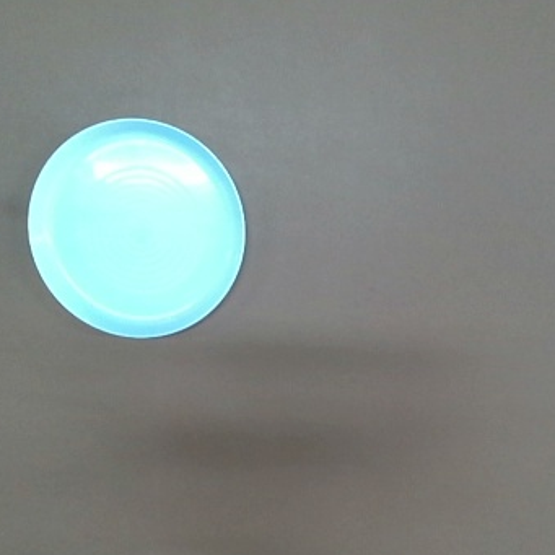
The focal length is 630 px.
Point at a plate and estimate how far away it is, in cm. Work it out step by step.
Pixel: (135, 209)
Edge pixels: (136, 119), (136, 337)
Span in the image = 337 − 119 = 218 px
Actual span ≈ 18.7 cm
Depth = focal length × actual span / span in the image = 630 × 18.7 / 218 = 54.0 cm
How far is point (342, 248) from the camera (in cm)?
57.1
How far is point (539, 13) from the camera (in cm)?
53.3
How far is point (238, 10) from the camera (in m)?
0.52
